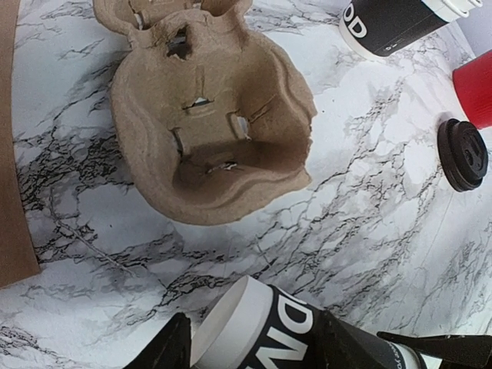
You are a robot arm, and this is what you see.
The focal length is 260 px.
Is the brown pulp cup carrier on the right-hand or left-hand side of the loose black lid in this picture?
left
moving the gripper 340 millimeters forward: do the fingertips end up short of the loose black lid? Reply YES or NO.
NO.
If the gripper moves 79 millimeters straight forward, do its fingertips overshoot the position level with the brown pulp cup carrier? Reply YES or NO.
NO.
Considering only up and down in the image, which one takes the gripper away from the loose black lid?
down
